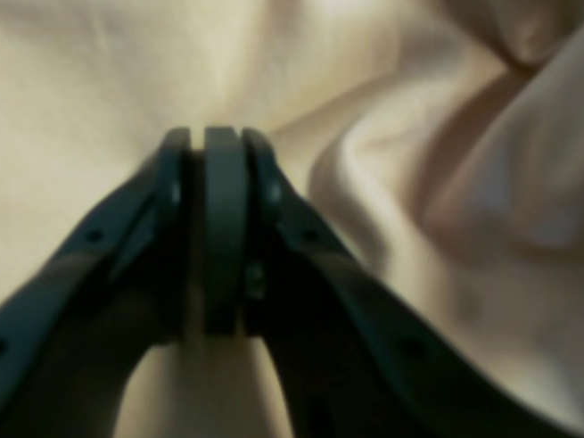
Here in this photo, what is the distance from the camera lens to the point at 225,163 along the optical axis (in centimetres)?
9.4

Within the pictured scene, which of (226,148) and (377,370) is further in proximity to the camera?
(226,148)

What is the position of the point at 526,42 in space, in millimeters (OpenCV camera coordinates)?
(67, -52, 151)

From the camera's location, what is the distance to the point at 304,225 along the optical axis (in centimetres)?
9.0

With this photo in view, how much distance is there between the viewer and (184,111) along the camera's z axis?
0.125 m

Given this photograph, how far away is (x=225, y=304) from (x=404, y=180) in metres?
0.068

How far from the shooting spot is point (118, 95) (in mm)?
120

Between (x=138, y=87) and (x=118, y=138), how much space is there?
0.014 m

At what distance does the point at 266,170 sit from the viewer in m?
0.096

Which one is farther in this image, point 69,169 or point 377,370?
point 69,169

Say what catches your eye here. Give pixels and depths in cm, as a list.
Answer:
- cloth [5, 68]: 11.0 cm

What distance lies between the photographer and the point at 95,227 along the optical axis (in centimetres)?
8.0

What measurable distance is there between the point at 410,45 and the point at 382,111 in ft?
0.076

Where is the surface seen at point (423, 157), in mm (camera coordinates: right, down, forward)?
(36, -18, 143)

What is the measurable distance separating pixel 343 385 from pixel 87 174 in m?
0.084

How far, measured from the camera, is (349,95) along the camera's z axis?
0.140 meters

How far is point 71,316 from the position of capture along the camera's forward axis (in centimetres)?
6.4
